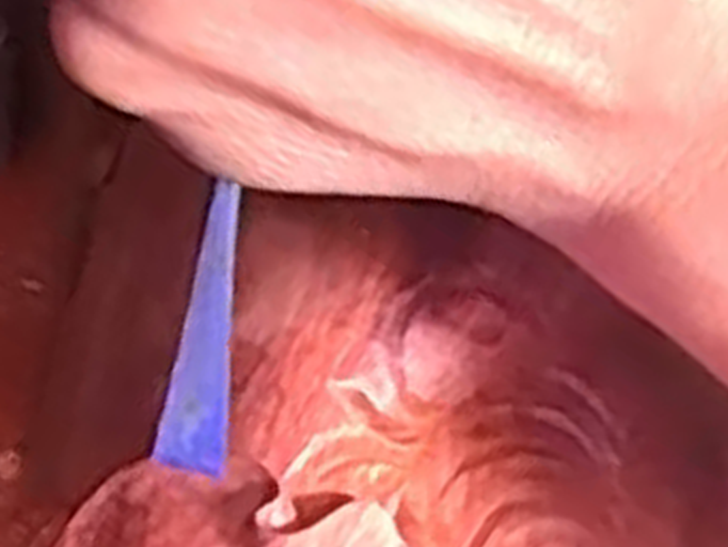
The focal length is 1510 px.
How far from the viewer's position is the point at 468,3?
0.15 meters

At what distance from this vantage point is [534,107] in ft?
0.54

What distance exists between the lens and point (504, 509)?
0.23 m

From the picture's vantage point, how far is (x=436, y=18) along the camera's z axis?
0.15m

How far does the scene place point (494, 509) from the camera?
0.761 feet

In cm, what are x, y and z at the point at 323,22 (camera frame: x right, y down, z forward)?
(-0.4, -2.5, 15.1)

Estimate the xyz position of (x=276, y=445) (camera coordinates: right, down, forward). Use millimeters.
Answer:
(-12, 23, 204)

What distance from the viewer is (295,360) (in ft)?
0.69

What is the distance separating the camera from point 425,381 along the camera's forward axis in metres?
0.22

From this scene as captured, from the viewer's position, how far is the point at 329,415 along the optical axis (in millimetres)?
209

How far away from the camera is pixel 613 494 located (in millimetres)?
251
